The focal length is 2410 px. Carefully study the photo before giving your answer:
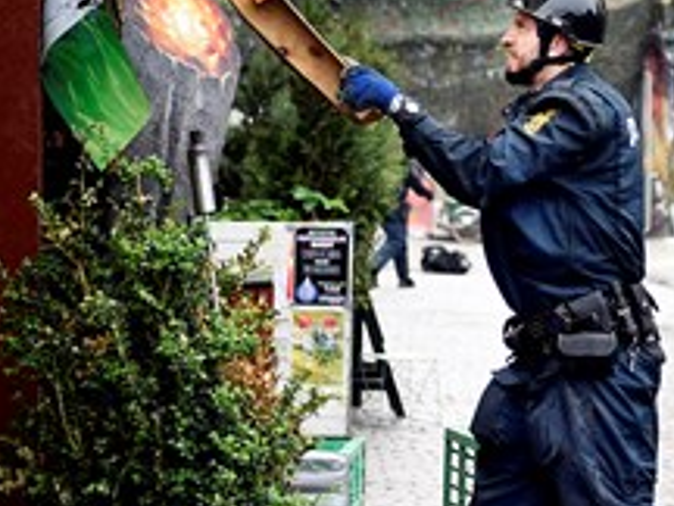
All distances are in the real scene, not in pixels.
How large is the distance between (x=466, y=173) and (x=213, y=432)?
1.17 m

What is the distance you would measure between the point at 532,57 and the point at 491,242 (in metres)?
0.64

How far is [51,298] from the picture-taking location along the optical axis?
6950 mm

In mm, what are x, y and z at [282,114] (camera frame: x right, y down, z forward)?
(-360, -920, 16044)

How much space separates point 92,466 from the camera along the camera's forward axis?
6.77 metres

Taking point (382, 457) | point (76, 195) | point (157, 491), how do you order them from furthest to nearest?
point (382, 457) > point (76, 195) > point (157, 491)

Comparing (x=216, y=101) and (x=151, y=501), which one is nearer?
(x=151, y=501)

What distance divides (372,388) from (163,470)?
11.1 meters

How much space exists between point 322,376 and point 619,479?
5912 mm

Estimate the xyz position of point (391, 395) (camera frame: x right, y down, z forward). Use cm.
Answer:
(38, 99, 1684)

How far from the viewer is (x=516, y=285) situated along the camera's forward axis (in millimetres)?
7540

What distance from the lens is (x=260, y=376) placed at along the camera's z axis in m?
7.11

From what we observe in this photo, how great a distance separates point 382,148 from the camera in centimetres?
1618

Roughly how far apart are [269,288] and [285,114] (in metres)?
3.38

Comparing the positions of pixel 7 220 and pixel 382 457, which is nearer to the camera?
pixel 7 220

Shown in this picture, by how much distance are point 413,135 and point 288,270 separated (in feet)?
19.6

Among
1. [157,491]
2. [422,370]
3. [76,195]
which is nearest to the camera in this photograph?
[157,491]

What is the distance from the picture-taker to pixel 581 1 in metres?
7.74

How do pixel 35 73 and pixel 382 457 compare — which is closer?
pixel 35 73

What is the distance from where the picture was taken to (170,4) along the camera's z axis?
9.19 m

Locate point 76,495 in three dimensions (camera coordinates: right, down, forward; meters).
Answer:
(-0.72, 0.67, 6.75)

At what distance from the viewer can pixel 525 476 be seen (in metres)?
7.58

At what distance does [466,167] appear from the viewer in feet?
23.9
